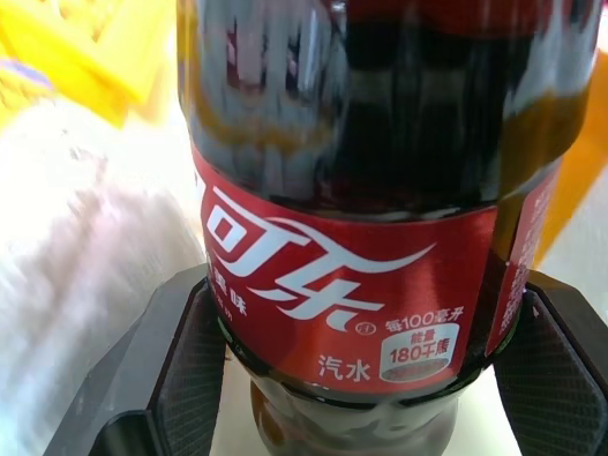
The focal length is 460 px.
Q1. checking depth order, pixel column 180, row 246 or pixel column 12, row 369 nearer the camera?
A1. Should be pixel column 12, row 369.

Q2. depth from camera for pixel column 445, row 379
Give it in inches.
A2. About 2.6 in.

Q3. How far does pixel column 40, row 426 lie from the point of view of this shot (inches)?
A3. Somewhere near 2.6 in.

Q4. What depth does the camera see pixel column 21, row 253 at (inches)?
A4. 2.9 in.

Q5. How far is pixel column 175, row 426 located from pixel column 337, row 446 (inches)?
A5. Somewhere around 1.2 in.

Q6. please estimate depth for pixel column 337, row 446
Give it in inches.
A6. It's 3.1 in away.

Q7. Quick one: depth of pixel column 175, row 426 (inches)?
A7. Looks like 2.5 in.

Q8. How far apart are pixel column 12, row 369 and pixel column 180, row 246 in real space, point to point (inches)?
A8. They're about 1.7 in apart.

